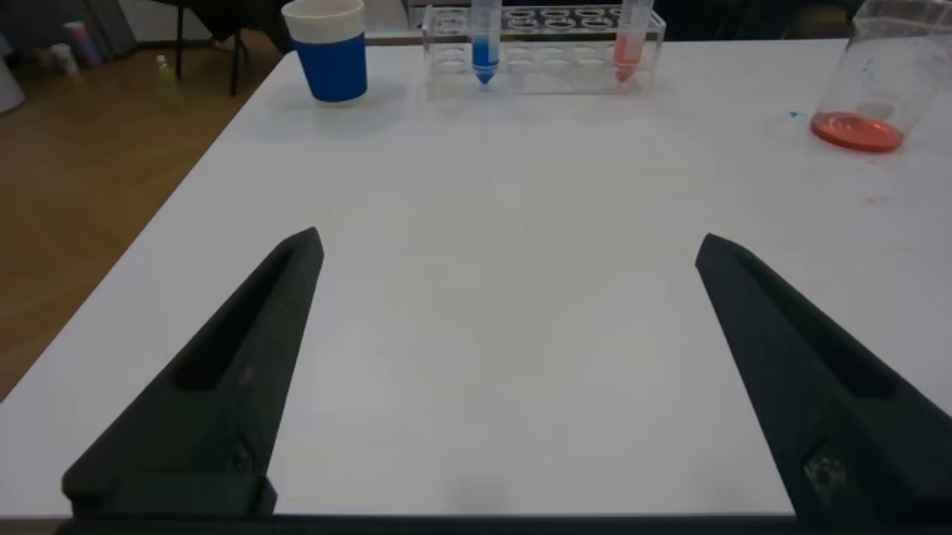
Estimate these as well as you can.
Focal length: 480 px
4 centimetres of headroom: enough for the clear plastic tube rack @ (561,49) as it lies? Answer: Nope
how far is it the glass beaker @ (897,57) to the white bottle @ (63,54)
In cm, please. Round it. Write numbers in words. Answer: Three hundred thirty-seven centimetres
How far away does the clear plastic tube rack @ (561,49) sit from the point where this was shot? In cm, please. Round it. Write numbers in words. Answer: Fifty-one centimetres
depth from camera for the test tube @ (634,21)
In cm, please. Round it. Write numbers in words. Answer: Forty-seven centimetres
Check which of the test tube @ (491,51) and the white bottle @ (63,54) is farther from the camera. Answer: The white bottle
